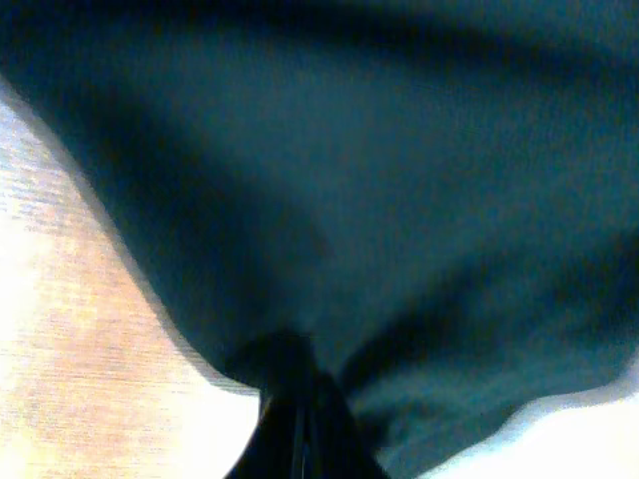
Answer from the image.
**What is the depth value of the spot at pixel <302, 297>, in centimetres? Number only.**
11.2

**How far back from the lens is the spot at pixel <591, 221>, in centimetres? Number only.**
12.5

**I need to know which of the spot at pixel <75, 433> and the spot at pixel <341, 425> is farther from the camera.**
spot at pixel <75, 433>

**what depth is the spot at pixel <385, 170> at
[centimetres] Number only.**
10.4

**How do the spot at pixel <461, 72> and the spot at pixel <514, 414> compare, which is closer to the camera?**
spot at pixel <461, 72>

